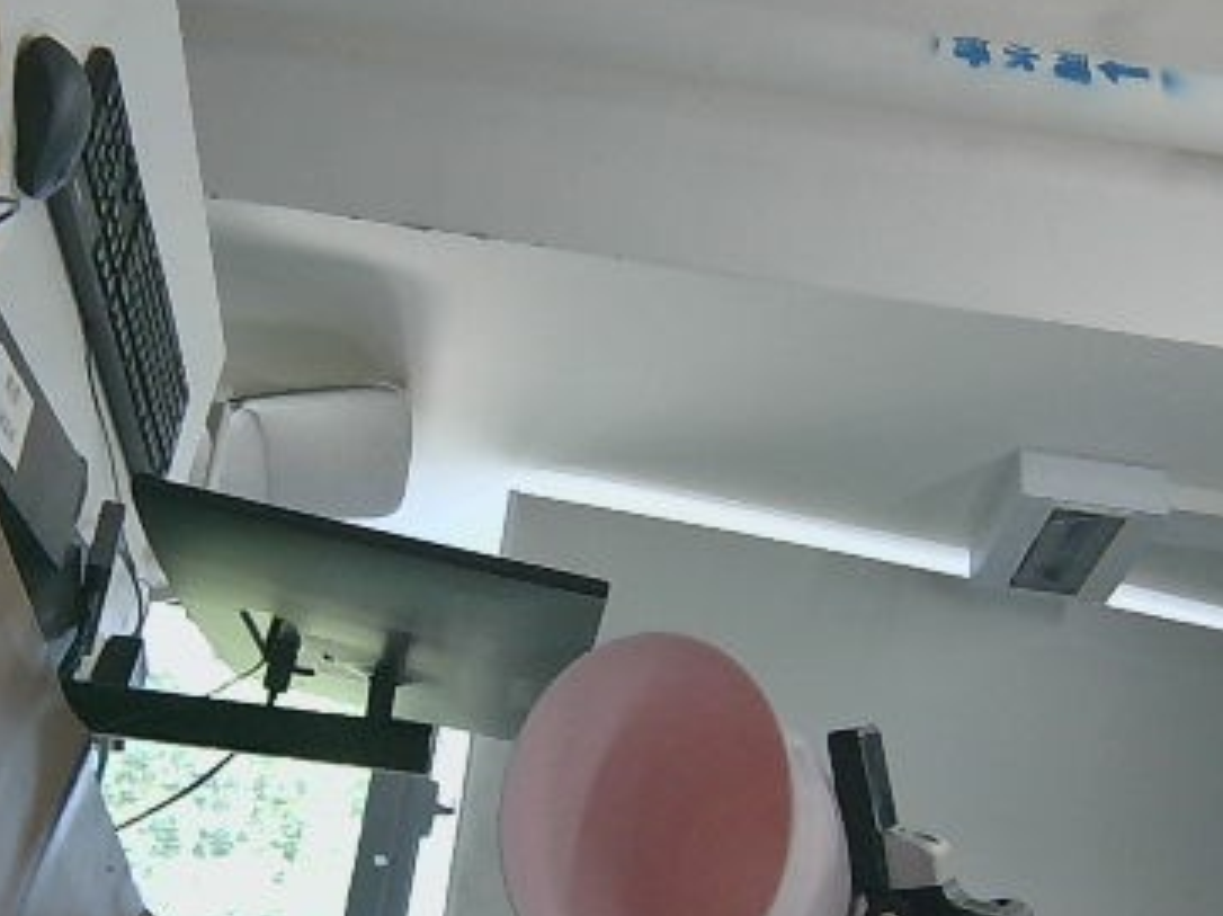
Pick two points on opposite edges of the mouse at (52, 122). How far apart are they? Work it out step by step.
Actual size ≈ 10.1 cm
Edges: (52, 38), (52, 190)
Apparent size = 190 - 38 = 152 px
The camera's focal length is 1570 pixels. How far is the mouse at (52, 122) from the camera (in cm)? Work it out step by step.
Distance from the camera = focal length · actual size / apparent size = 1570 · 10.1 / 152 = 104.3 cm
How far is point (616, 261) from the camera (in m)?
2.345
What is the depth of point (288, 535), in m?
1.017
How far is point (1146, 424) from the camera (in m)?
2.485
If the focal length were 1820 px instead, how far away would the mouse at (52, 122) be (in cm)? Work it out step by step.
Distance from the camera = focal length · actual size / apparent size = 1820 · 10.1 / 152 = 120.9 cm
